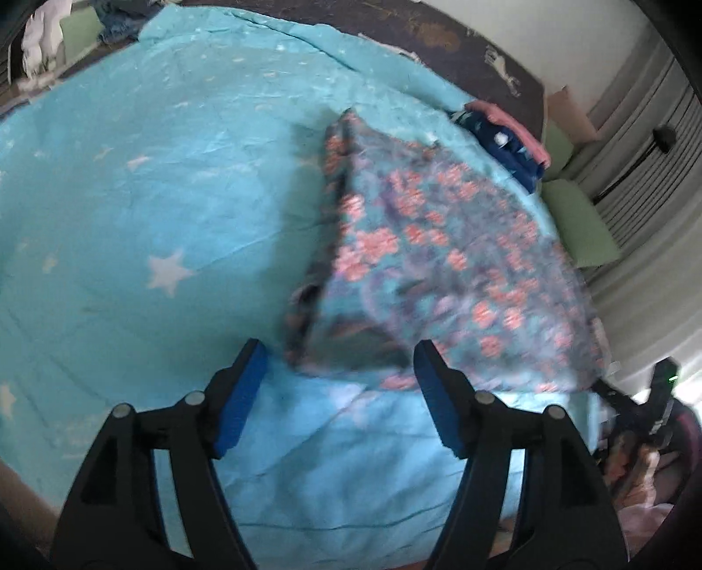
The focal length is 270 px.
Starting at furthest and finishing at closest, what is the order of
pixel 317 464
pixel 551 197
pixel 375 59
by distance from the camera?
1. pixel 551 197
2. pixel 375 59
3. pixel 317 464

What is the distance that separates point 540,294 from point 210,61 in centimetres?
66.3

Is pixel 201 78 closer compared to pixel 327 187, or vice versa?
pixel 327 187

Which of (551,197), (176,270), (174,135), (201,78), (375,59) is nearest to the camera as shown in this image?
(176,270)

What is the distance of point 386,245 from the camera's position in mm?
164

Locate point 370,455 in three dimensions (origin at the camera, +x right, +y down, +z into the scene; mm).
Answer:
(15, 87, 110)

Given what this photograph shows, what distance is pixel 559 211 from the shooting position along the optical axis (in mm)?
932

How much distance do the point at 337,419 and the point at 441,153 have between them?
319mm

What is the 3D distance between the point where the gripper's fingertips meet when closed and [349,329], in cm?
1.0

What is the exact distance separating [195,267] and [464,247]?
194 mm

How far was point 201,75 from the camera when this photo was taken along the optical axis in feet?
0.981

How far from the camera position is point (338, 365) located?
11.9 cm

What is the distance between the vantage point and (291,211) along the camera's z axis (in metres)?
0.167

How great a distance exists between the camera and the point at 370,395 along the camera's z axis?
0.128 meters

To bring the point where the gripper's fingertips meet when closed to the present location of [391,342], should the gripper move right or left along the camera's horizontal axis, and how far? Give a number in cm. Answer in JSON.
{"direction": "right", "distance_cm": 2.7}

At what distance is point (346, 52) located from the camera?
61.4 centimetres

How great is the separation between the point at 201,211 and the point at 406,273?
13.0 centimetres

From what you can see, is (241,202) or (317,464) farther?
(241,202)

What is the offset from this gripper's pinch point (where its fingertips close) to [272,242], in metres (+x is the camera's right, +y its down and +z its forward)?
(-0.038, -0.054, 0.020)

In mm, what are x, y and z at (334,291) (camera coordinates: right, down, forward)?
(-2, 7, 133)

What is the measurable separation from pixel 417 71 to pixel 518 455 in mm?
1003

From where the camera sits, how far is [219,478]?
0.081 m

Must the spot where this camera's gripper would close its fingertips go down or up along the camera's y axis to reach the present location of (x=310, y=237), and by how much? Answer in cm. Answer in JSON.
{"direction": "up", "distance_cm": 5.9}

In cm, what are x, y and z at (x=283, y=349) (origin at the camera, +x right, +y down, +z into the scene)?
(-2.7, 3.4, 12.2)

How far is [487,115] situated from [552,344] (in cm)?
49.5

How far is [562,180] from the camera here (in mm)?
1002

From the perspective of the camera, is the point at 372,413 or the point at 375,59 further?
the point at 375,59
